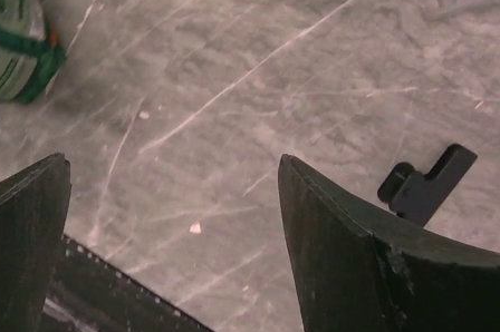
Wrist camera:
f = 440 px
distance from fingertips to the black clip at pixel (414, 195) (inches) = 10.0
